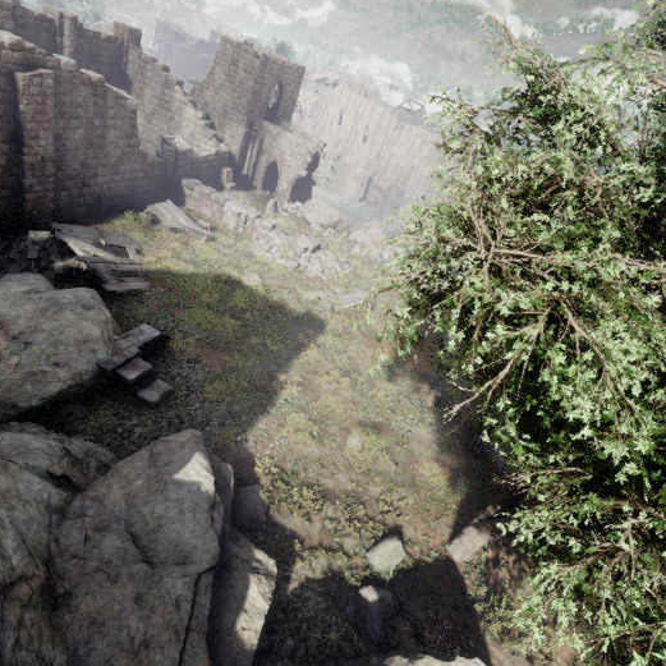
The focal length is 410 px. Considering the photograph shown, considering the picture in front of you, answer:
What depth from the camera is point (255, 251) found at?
2330cm

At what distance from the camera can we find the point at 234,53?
30.2 meters

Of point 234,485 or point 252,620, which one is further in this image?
point 234,485

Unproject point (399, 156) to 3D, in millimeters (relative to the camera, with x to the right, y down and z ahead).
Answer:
(9340, -24881, 55795)

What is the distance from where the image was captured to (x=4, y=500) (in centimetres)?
710

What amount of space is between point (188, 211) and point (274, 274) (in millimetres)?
8553

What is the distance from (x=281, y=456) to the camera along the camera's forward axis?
12.3 m

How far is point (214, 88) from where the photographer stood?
1267 inches

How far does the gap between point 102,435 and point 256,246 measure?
14929mm

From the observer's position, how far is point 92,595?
681 cm

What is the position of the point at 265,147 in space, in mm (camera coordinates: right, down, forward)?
(-5597, -15442, 33077)

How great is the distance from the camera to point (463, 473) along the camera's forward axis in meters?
13.7

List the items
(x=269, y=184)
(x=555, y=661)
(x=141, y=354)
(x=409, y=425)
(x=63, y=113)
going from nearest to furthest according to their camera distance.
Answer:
(x=555, y=661)
(x=141, y=354)
(x=409, y=425)
(x=63, y=113)
(x=269, y=184)

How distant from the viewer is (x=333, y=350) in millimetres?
17342

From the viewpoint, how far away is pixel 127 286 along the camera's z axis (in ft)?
53.9

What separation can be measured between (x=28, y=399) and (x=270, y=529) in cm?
706

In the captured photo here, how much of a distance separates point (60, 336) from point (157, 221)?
1326cm

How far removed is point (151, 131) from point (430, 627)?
33883 mm

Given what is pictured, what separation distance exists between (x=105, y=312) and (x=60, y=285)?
13.8ft

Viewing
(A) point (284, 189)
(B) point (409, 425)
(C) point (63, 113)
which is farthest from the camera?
(A) point (284, 189)

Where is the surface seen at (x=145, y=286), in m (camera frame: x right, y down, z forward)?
(-7.94, -2.01, 17.32)

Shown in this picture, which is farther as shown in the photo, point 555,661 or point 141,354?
point 141,354

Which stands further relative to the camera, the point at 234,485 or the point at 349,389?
the point at 349,389
